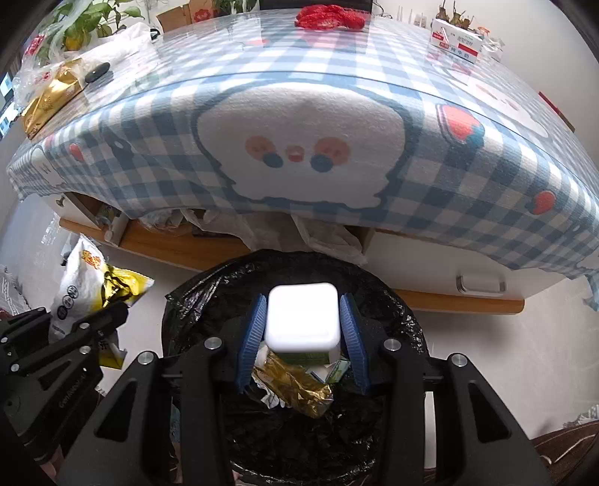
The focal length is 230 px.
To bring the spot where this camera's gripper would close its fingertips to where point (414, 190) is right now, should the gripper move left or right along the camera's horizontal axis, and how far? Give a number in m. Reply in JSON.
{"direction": "right", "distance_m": 0.055}

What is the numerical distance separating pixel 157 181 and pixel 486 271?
15.15 inches

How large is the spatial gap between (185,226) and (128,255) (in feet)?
1.182

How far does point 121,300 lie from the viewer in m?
0.128

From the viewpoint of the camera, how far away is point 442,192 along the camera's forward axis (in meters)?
0.103

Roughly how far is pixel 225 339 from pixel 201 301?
0.571 feet

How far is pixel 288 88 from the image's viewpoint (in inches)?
3.17

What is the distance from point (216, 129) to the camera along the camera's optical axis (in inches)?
3.83

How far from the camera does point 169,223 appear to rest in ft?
1.246

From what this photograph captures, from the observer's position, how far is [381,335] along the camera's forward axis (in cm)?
8.1

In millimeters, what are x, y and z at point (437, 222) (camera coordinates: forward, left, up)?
(127, -82, 13)

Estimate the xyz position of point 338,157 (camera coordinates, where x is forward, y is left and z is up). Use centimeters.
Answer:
(10.2, -1.5, 4.0)

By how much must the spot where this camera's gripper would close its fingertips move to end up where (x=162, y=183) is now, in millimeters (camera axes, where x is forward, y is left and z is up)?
(15, 108, 81)

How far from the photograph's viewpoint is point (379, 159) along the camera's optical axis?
0.097m

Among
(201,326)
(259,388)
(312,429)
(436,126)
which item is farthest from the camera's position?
(259,388)

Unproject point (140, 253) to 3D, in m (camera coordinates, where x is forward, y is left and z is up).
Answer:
(0.380, 0.334, -0.020)

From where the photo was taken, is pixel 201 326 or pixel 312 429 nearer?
pixel 201 326

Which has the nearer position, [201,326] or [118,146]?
[118,146]

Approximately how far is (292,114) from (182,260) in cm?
37.0

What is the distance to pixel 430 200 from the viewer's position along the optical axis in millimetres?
111

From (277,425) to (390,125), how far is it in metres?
0.401

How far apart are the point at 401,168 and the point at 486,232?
0.084 metres

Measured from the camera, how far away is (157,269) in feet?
1.733

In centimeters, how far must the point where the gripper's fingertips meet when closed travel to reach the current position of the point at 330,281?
15.1

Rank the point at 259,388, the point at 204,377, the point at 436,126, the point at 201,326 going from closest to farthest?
the point at 204,377, the point at 436,126, the point at 201,326, the point at 259,388

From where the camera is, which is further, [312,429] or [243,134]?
[312,429]

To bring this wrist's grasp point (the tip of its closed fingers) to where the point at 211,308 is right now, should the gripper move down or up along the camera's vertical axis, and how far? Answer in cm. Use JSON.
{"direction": "down", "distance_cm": 3.7}
